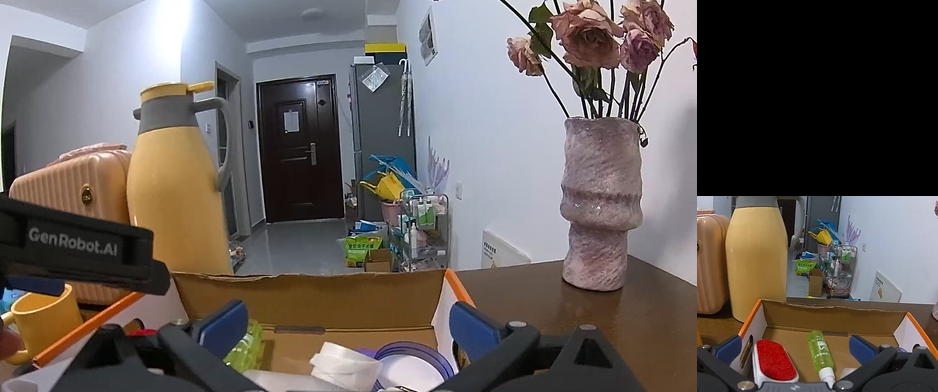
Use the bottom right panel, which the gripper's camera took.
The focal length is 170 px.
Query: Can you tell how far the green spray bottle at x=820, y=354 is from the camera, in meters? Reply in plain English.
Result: From where the picture was taken, the green spray bottle at x=820, y=354 is about 0.264 meters away.
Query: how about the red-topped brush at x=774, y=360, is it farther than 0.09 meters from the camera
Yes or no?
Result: Yes
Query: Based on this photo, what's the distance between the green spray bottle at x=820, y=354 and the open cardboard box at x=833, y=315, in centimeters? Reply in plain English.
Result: Measured in 3D, the distance from the green spray bottle at x=820, y=354 to the open cardboard box at x=833, y=315 is 9.8 centimeters.
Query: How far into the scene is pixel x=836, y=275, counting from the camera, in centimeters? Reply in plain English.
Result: The z-distance from the camera to pixel x=836, y=275 is 202.1 centimeters.
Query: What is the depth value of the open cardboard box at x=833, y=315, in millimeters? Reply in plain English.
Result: The open cardboard box at x=833, y=315 lies at roughly 343 millimeters from the camera.
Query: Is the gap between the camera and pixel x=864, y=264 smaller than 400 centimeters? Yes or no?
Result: Yes
